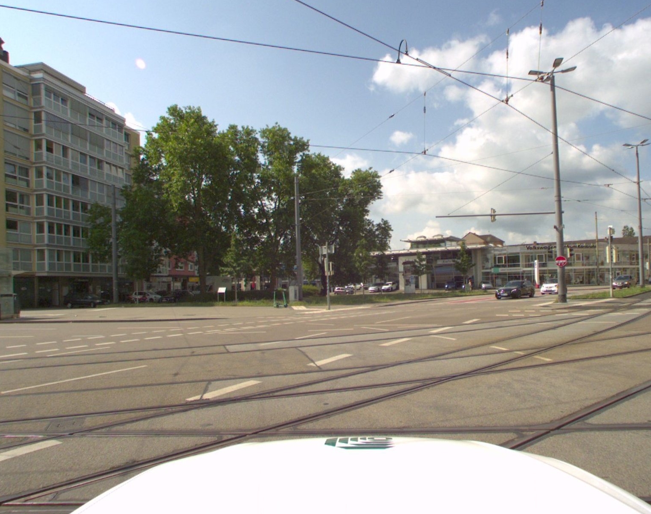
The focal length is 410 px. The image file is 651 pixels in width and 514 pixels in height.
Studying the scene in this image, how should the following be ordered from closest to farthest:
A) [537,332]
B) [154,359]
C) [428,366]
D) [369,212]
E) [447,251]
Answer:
1. [428,366]
2. [154,359]
3. [537,332]
4. [369,212]
5. [447,251]

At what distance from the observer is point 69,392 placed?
6542mm

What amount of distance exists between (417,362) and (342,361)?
57.3 inches

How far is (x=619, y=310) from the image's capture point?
1698 cm

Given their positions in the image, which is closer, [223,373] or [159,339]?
[223,373]

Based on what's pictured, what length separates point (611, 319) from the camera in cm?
1370

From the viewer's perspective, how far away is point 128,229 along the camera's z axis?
42.6 m

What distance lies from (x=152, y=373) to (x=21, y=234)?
4333 cm

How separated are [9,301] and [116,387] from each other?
2564 cm

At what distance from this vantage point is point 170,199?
4067 centimetres

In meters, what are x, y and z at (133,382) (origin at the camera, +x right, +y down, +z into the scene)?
(-3.17, 2.09, 7.04)

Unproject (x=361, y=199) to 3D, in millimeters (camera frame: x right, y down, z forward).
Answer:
(4904, -7242, 53420)

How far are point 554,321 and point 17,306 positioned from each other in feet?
100

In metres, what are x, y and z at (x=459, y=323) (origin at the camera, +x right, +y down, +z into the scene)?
(4.90, 2.37, 14.52)

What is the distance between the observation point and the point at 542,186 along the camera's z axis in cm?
2053

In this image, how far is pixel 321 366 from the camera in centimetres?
763

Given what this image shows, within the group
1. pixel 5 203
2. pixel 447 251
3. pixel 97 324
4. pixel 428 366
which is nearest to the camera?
pixel 428 366

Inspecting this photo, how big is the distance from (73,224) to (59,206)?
7.86 ft

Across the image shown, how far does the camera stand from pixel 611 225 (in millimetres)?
26538

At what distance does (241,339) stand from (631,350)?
9807mm

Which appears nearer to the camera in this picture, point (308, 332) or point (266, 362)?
point (266, 362)

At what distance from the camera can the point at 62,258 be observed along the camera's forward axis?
4449cm

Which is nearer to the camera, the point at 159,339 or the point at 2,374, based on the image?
the point at 2,374
